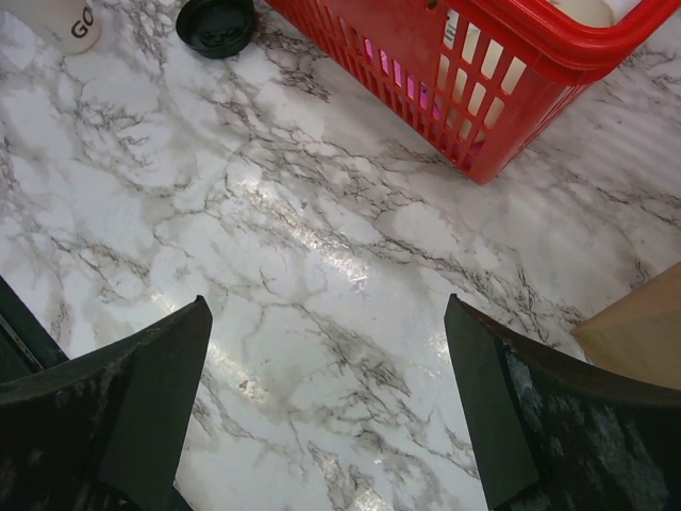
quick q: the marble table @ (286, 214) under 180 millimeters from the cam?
no
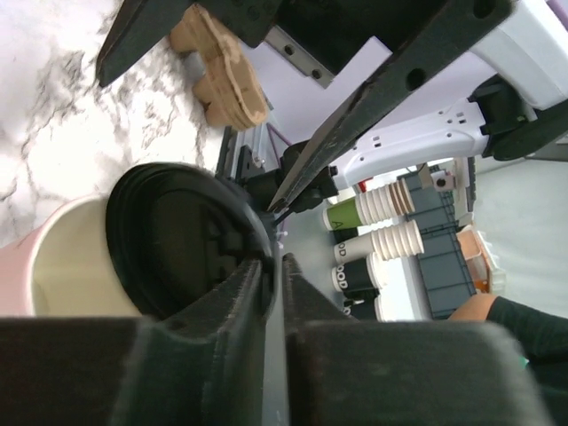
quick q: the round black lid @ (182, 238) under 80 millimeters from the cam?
no
